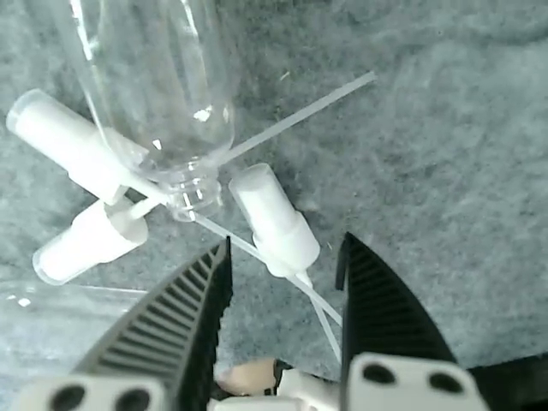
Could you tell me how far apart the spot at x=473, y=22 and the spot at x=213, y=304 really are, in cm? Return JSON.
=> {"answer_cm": 13.0}
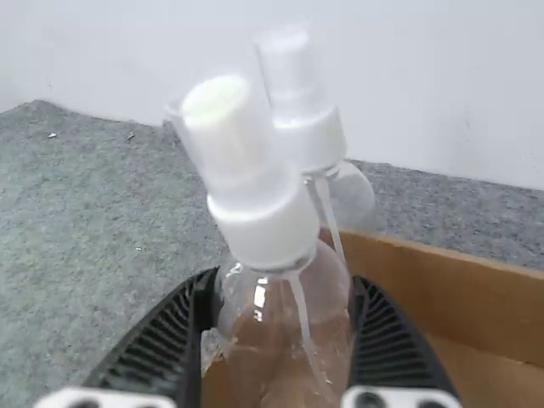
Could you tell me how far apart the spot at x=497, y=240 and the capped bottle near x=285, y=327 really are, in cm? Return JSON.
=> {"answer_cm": 18.0}
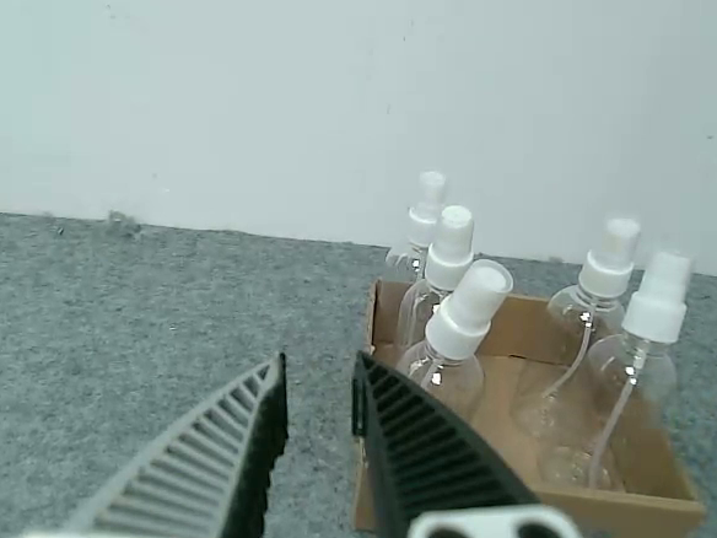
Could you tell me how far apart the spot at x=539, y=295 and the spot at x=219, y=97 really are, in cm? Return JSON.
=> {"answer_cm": 30.2}
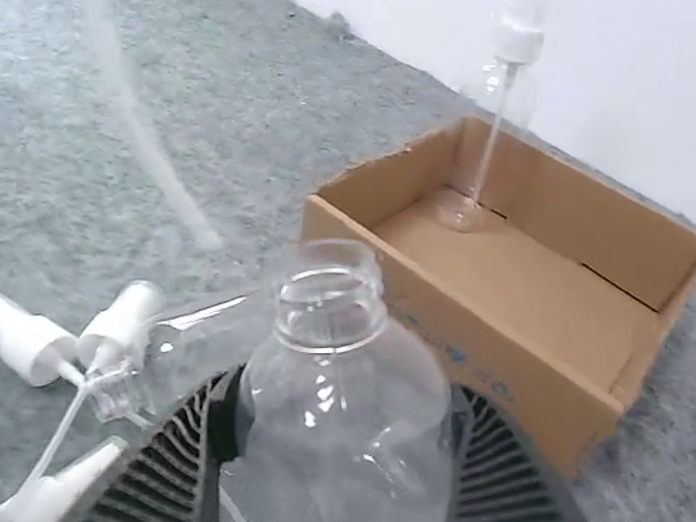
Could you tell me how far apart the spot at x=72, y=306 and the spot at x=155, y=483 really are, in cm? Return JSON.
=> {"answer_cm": 19.2}
